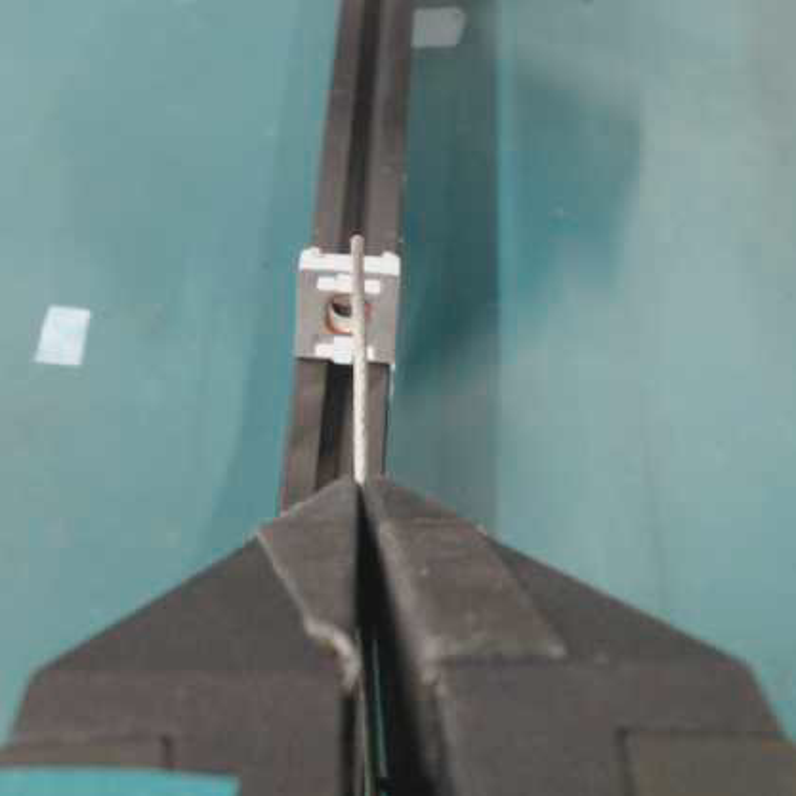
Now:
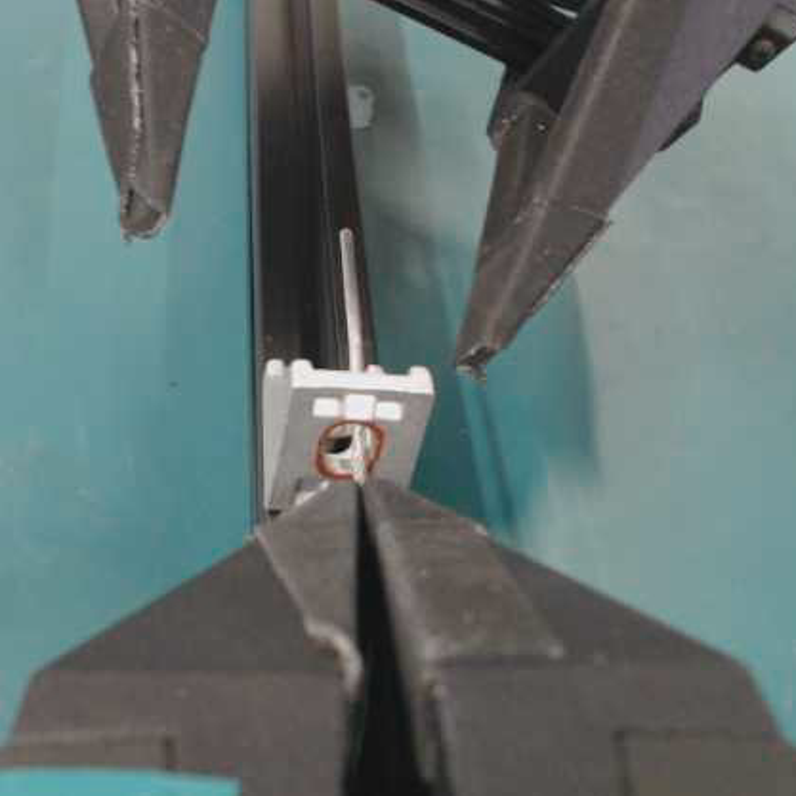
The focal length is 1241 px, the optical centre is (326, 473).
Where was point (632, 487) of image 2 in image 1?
[632, 344]
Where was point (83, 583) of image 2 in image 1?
[186, 409]
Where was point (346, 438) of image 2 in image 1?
[346, 305]
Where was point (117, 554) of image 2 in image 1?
[213, 389]
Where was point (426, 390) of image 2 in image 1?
[395, 272]
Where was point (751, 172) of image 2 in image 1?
out of view
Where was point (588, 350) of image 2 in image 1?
[617, 228]
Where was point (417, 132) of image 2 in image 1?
[497, 36]
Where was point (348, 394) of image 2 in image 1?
[339, 274]
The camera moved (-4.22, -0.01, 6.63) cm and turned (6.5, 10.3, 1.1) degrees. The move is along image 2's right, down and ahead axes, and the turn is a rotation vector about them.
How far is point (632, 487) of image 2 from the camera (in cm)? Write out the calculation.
Match in image 1: (632, 344)
Lens distortion: small
With the camera's turn undone = (632, 344) rotated by (-6.5, -10.3, -1.1) degrees = (401, 484)
Disparity in x = 401 - 632 = -231 px
Pixels from centre = 401 - 326 = 75 px
Depth = (focal length × move right - pixels from centre × move ahead) / disparity = (1241 × (-4.22) - 75 × 6.63) / (-231) = (-5237.02 - 497.25) / (-231) = -5734.27 / (-231) = 24.8 cm
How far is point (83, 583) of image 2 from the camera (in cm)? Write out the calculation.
Match in image 1: (186, 409)
Lens distortion: small
With the camera's turn undone = (186, 409) rotated by (-6.5, -10.3, -1.1) degrees = (-47, 556)
Disparity in x = -47 - 83 = -130 px
Pixels from centre = -47 - 326 = -373 px
Depth = (focal length × move right - pixels from centre × move ahead) / disparity = (1241 × (-4.22) - (-373) × 6.63) / (-130) = (-5237.02 - (-2472.99)) / (-130) = -2764.03 / (-130) = 21.3 cm
